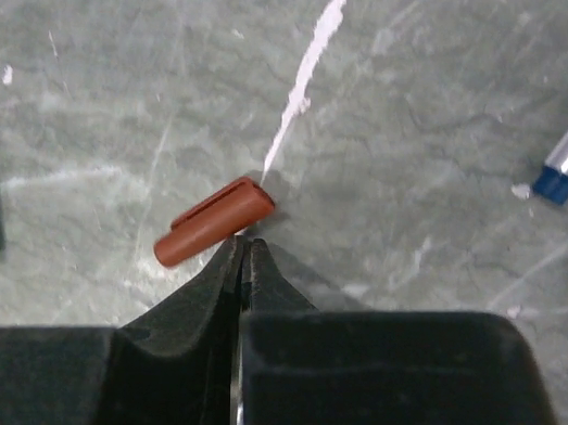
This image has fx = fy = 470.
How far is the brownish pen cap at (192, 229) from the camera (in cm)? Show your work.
True size ≈ 4.1 cm
Opposite edges: (154, 250), (264, 191)
Apparent size = sqrt((264 - 154)^2 + (250 - 191)^2) = 125 px
Depth = focal length * true size / apparent size = 470 * 4.1 / 125 = 15.4 cm
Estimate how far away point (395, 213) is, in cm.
14.1
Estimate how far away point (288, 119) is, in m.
0.14
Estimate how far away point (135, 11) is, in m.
0.15
